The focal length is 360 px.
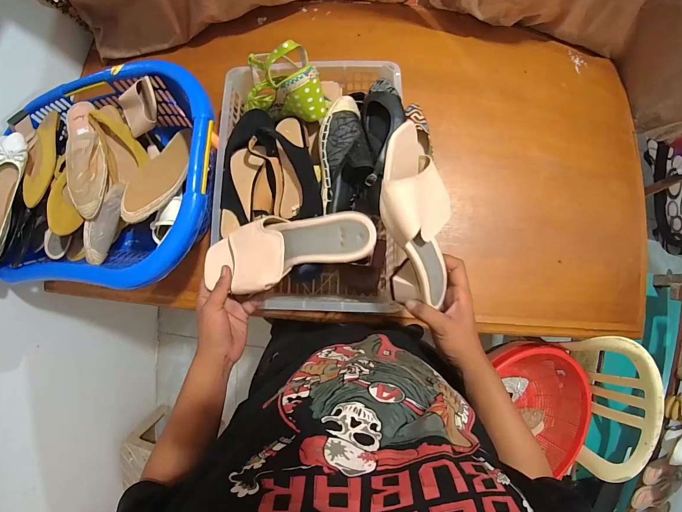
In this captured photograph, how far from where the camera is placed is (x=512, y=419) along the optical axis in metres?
0.391

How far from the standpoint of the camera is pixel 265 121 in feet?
1.871

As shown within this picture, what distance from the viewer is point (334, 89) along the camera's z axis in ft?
1.973

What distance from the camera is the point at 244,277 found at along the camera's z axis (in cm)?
45.3

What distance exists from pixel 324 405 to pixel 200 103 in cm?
47.6

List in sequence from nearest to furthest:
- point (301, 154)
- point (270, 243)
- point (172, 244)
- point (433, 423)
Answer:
point (433, 423)
point (270, 243)
point (172, 244)
point (301, 154)

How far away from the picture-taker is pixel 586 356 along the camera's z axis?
1166 mm

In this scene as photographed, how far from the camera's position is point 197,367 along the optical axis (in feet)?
1.386

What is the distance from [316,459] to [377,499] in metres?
0.057

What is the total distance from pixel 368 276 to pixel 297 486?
490 millimetres

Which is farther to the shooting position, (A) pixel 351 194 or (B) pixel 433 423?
(A) pixel 351 194

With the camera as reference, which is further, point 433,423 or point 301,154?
point 301,154

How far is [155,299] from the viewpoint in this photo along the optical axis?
2.386 ft

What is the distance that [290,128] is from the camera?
0.569 meters

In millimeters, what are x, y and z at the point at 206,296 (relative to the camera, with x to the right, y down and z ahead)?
(-184, 53, 470)

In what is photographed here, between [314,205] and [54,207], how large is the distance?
471 millimetres

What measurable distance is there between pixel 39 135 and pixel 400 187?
733mm

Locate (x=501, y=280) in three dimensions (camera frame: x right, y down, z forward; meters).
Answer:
(0.335, 0.045, 0.702)

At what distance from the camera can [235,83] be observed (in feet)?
1.945

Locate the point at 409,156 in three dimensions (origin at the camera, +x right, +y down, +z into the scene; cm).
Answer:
(8.0, -11.6, 40.5)

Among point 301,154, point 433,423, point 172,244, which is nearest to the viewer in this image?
point 433,423

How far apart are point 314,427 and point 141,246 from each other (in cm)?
61.4

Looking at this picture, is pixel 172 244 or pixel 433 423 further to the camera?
pixel 172 244
